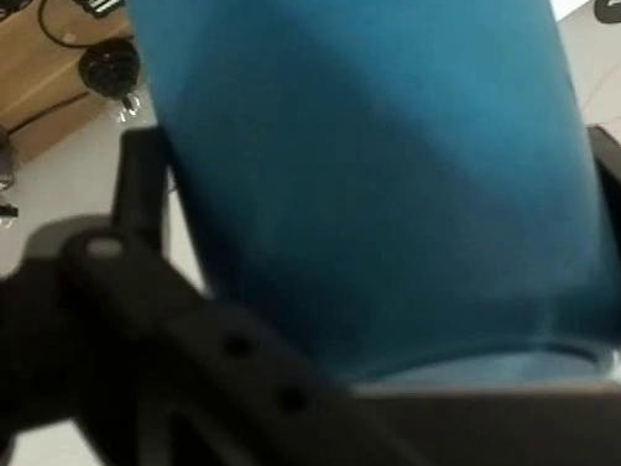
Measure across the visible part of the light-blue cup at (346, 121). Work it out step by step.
Actual span ~ 6.3 cm
Opposite edges: (176, 169), (564, 61)
Span in pixels = sqrt((564 - 176)**2 + (169 - 61)**2) = 403 px
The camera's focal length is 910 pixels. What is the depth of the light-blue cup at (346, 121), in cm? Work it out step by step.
Distance from the camera = focal length * actual span / span in pixels = 910 * 6.3 / 403 = 14.2 cm
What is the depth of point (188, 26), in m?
0.148
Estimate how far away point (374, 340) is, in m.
0.121
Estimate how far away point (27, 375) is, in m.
0.109
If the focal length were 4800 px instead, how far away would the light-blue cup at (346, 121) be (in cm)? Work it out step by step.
Distance from the camera = focal length * actual span / span in pixels = 4800 * 6.3 / 403 = 75.0 cm
